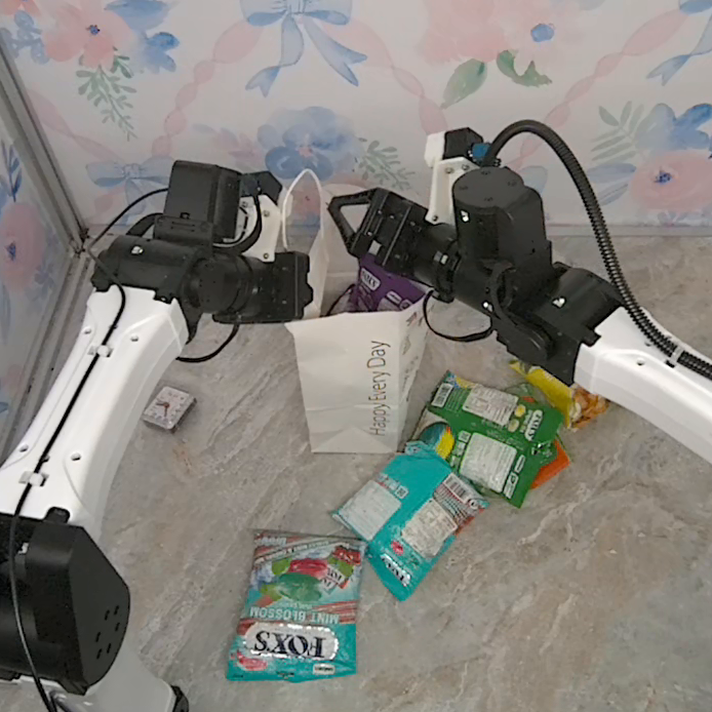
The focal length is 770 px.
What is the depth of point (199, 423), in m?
1.014
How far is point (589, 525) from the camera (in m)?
0.924
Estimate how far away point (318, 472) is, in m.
0.967
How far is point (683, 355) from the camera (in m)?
0.545
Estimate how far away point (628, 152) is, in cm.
116.1
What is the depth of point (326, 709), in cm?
79.6
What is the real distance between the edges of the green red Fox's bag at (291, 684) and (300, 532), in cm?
15.6
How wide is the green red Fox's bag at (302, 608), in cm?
13.4
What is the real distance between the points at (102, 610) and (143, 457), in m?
0.532
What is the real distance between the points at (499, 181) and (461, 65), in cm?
50.3
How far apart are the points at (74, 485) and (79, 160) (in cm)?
82.3
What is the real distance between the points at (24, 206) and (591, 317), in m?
0.907
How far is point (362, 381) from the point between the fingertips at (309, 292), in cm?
11.4
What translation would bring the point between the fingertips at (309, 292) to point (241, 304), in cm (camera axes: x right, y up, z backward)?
-4.6, -1.3, 13.6
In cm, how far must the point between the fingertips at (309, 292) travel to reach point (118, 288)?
29.8
